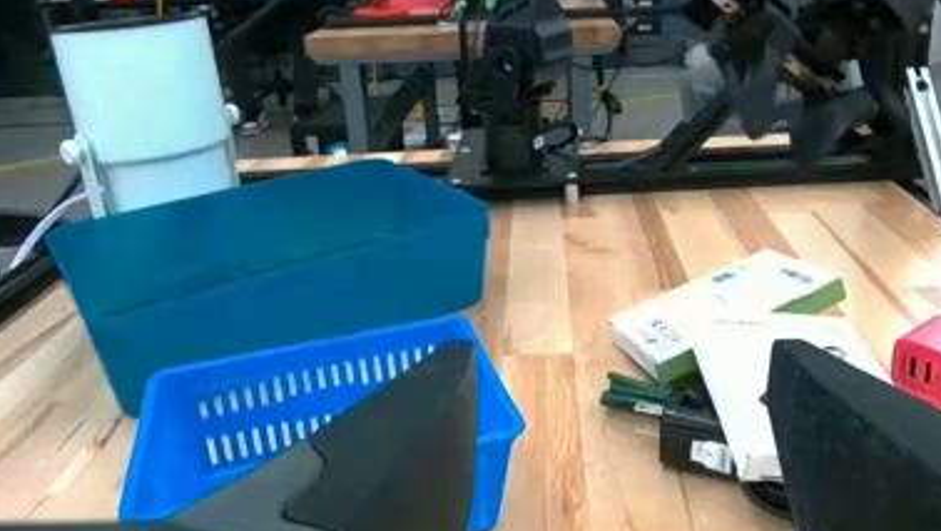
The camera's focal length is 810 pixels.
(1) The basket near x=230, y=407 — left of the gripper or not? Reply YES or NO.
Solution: YES
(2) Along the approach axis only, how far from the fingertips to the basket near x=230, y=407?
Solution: Estimated 24 cm.
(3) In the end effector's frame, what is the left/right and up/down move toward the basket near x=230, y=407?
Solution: Shift 17 cm left and 16 cm down.
